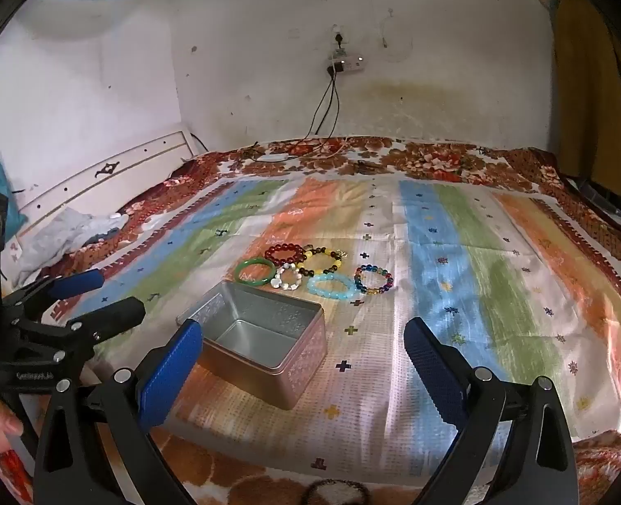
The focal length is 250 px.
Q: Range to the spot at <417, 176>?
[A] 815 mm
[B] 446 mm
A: [A] 815 mm
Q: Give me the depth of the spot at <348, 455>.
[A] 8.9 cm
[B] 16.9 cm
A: [B] 16.9 cm
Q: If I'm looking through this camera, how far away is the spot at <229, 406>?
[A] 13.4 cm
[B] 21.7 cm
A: [B] 21.7 cm
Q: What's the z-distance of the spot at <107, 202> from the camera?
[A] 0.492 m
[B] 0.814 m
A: [B] 0.814 m
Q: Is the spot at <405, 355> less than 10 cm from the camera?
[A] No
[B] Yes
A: [A] No
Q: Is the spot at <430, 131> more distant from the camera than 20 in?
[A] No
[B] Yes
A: [B] Yes
